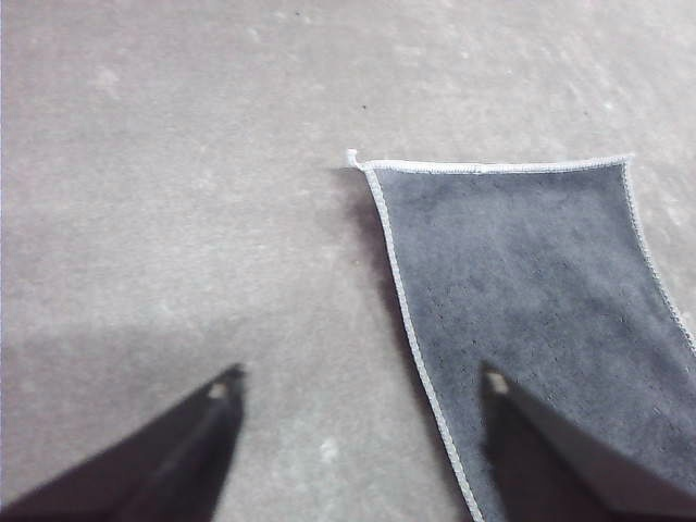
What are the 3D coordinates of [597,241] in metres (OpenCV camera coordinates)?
(0.179, -0.014, 0.377)

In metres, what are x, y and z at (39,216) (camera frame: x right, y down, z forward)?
(-0.151, -0.020, 0.233)

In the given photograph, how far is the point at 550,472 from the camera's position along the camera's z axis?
0.273 feet

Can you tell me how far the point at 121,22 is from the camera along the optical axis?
11.98 inches

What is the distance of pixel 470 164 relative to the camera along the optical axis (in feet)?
1.132

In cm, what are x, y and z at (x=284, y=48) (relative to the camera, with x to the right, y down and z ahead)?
(-5.4, -14.8, 34.7)

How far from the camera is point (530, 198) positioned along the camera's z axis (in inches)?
14.61

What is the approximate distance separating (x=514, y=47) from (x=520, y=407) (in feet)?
1.451

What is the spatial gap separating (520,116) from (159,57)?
0.917 ft

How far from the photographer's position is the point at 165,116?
0.285 m

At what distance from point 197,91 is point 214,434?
256 millimetres

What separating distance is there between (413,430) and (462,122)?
0.239 metres

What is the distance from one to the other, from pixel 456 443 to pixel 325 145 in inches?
7.68

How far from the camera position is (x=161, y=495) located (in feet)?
0.257

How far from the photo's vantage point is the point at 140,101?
0.283m

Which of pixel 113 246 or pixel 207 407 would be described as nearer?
pixel 207 407

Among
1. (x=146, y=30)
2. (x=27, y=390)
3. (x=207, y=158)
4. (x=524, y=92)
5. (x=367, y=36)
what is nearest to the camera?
(x=27, y=390)

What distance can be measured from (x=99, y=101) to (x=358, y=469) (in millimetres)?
238

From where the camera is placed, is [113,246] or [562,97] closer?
[113,246]

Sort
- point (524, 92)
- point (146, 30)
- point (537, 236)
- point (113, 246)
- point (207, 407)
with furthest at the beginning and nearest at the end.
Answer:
point (524, 92)
point (537, 236)
point (146, 30)
point (113, 246)
point (207, 407)

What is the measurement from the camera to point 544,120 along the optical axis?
426mm

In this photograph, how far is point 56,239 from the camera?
0.757 feet

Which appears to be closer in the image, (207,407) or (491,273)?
(207,407)
